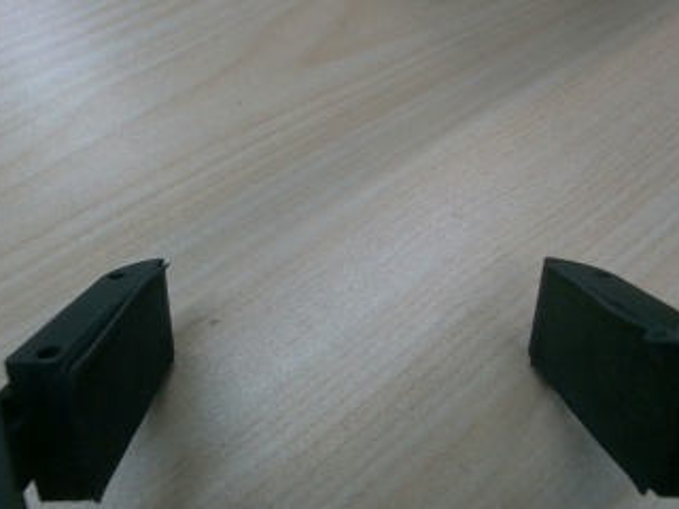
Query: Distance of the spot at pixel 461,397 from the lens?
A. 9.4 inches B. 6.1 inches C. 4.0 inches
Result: C
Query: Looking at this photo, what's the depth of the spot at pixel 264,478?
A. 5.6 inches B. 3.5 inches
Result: B
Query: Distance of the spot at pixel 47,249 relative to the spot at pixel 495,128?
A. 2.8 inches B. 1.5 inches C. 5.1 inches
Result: C
